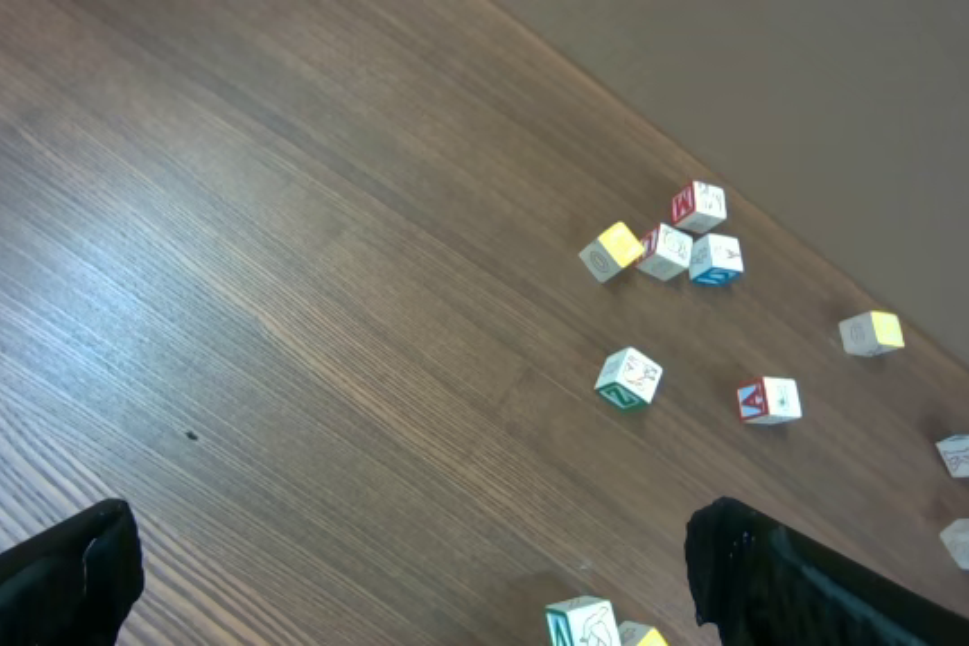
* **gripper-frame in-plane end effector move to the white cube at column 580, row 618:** right by 9 cm, down by 23 cm
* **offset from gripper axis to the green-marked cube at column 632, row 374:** right by 14 cm, down by 14 cm
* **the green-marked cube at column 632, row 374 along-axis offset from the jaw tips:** 28 cm
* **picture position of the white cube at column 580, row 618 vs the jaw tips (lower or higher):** lower
